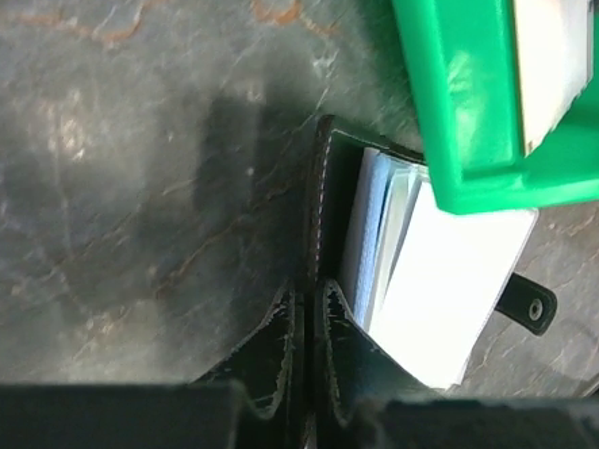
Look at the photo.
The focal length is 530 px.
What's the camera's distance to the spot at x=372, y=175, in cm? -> approx. 15.5cm
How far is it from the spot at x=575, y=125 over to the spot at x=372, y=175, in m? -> approx. 0.078m
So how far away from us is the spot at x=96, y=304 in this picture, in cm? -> approx. 13.7cm
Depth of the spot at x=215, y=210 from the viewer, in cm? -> approx. 15.2cm
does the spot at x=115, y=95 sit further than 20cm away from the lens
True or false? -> false
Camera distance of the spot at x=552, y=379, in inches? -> approx. 15.3in
